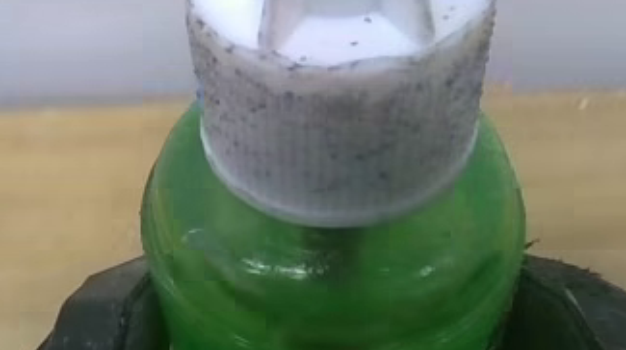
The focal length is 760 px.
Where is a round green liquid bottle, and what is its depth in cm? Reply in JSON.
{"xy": [328, 343], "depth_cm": 7.0}
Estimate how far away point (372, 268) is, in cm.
6.7
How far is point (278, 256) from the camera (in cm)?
6.7
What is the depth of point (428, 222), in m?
0.067
